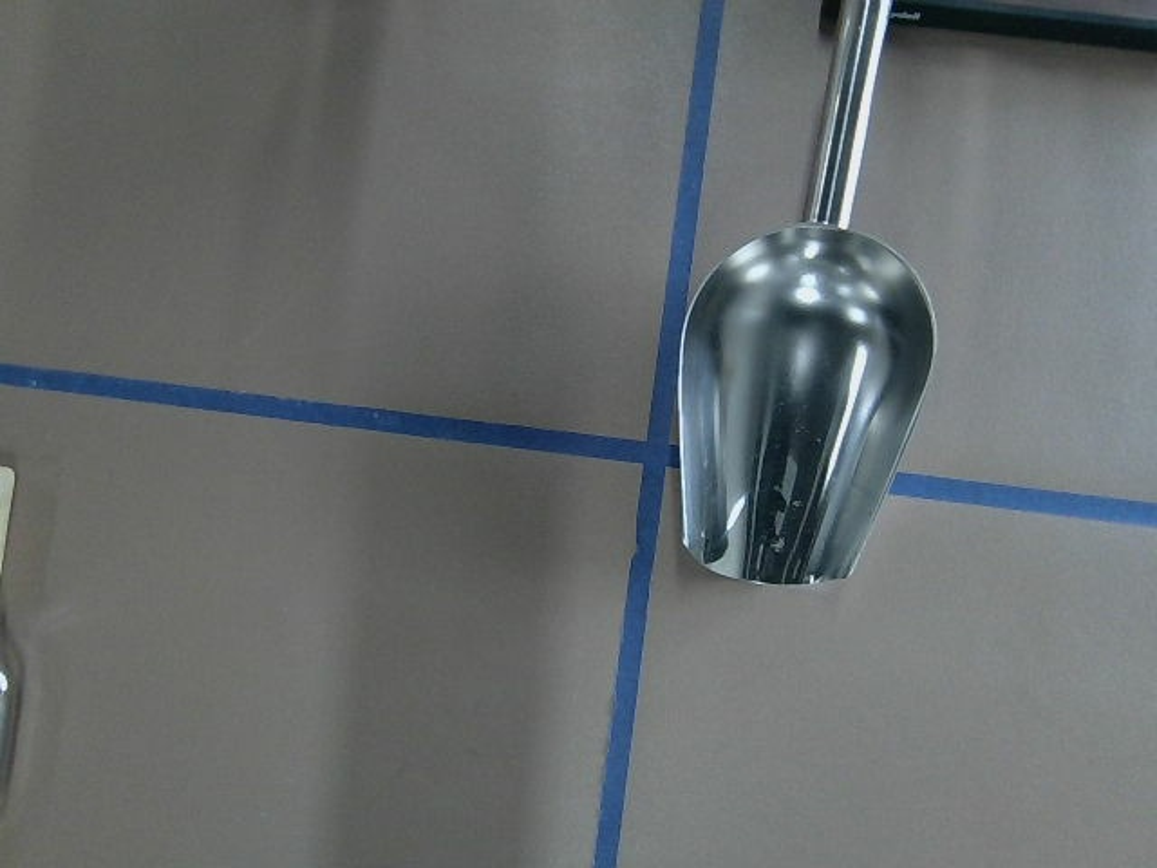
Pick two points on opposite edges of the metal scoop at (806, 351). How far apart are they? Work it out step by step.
Real size ~ 20.4 cm
Edge pixels: (788, 585), (829, 73)
Size in pixels = sqrt((829 - 788)**2 + (585 - 73)**2) = 514 px
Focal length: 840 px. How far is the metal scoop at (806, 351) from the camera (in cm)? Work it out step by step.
Distance = focal length * real size / size in pixels = 840 * 20.4 / 514 = 33.3 cm
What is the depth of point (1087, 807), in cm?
34.7
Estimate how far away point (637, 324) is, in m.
0.370
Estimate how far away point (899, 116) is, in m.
0.367
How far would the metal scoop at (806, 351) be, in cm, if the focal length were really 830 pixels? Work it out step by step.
Distance = focal length * real size / size in pixels = 830 * 20.4 / 514 = 32.9 cm
